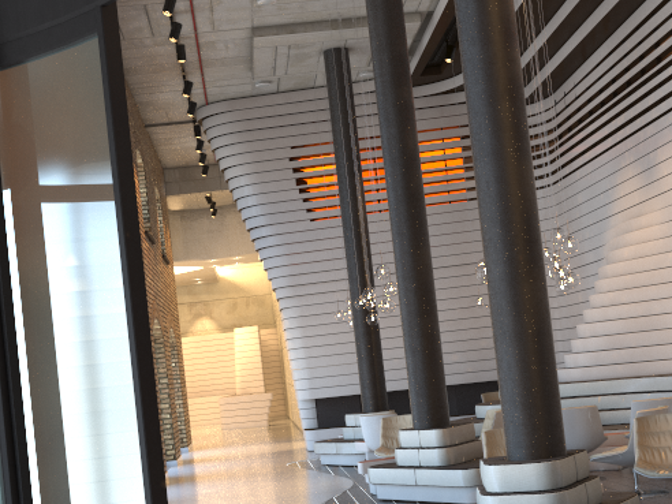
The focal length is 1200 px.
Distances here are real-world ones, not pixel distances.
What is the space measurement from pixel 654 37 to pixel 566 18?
1.56 metres

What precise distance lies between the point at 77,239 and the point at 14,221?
252mm

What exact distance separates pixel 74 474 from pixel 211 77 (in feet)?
52.8

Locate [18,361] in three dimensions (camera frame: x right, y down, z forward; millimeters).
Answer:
(-905, 312, 3397)

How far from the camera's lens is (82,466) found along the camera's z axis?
3.33m

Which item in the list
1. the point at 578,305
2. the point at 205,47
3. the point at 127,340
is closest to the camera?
the point at 127,340

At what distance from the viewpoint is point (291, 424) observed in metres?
32.2

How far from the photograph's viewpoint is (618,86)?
1617cm

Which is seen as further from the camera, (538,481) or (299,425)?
(299,425)

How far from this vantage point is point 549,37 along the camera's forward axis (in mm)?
16809

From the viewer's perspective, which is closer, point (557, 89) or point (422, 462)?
point (422, 462)

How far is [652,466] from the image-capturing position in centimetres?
942

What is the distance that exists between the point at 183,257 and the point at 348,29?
1706 centimetres

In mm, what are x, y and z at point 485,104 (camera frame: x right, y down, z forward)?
(939, -924, 7677)

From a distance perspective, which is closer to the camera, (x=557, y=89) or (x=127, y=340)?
(x=127, y=340)

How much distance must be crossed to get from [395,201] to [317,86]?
8786mm

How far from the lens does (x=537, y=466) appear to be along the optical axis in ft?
23.8

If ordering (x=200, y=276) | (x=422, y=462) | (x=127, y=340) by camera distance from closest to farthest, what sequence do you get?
(x=127, y=340)
(x=422, y=462)
(x=200, y=276)

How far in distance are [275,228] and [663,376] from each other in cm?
860

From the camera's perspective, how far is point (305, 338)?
2072 centimetres

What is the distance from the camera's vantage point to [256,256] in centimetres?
3361

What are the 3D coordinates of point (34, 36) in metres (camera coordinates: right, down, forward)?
(-0.85, -0.61, 3.42)

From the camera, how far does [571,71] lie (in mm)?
18255
